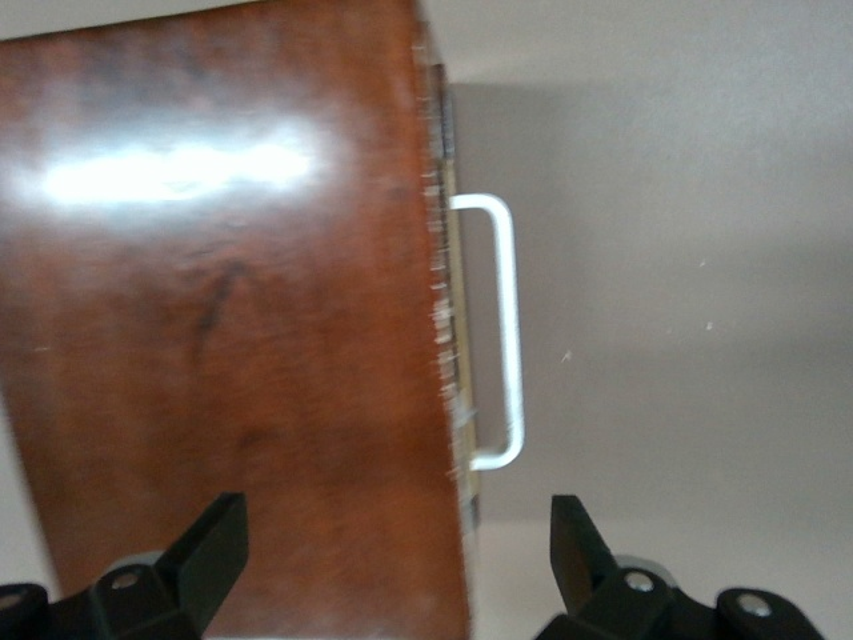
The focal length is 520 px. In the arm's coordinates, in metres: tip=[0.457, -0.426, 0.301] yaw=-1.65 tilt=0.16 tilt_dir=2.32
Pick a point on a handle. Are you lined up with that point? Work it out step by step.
Handle: pixel (508, 254)
Going straight down, the gripper lands at: (431, 411)
Error right in the picture ≈ 0.044 m
Error up in the picture ≈ 0.063 m
Picture right, in the arm's axes = (cos(yaw), sin(yaw)) = (cos(-1.65), sin(-1.65)) = (-0.079, -0.997)
Picture up, in the arm's axes = (-sin(yaw), cos(yaw)) = (0.997, -0.079)
Move = error right * picture right + error up * picture up = 0.044 * (-0.079, -0.997) + 0.063 * (0.997, -0.079) = (0.059, -0.049) m
New position = tip + move = (0.457, -0.426) + (0.059, -0.049) = (0.516, -0.475) m
Length of the move = sqrt(0.059^2 + (-0.049)^2) = 0.077 m
Lined up (within 0.02 m)? 0.077 >= 0.02, so no
